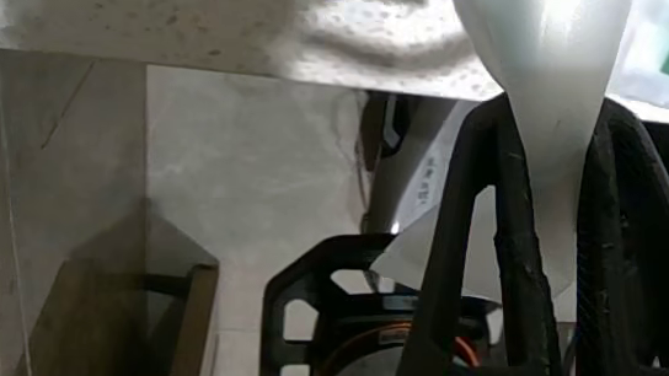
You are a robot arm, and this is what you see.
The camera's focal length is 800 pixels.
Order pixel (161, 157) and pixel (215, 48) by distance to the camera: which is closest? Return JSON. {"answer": "pixel (215, 48)"}
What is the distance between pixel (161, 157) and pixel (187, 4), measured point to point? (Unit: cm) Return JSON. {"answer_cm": 97}
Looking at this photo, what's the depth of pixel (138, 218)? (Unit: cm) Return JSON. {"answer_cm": 121}
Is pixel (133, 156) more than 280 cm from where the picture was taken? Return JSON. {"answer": false}
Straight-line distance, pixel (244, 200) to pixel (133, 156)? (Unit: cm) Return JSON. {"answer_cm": 20}
